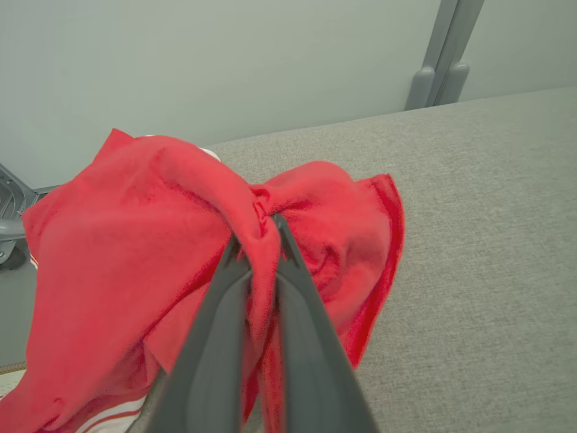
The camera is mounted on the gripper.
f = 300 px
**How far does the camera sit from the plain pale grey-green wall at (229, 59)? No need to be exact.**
50 centimetres

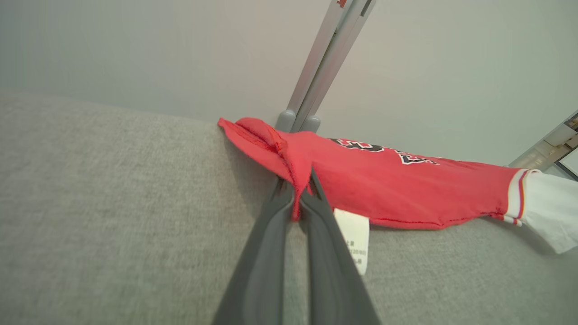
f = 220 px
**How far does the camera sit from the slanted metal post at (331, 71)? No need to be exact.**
46 centimetres

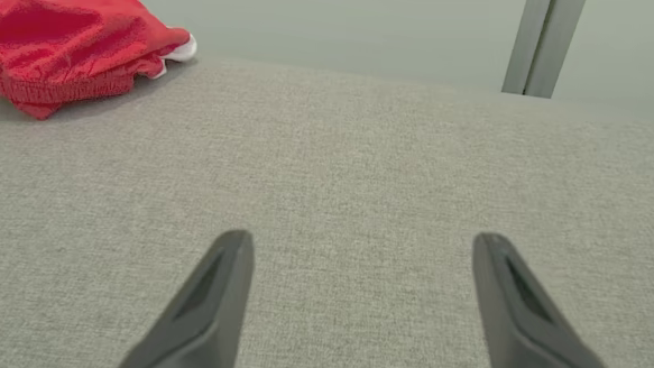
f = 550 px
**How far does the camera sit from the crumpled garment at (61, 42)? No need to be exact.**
37 centimetres

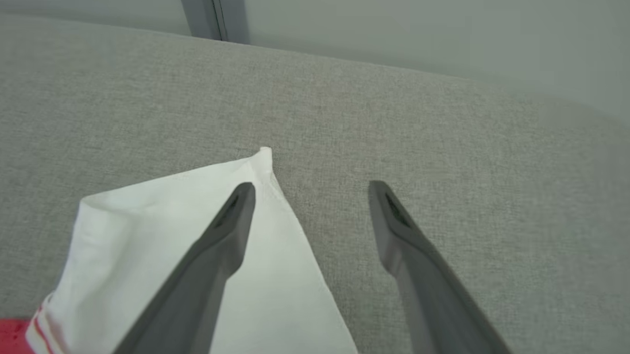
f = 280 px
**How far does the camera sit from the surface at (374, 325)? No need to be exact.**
16 centimetres

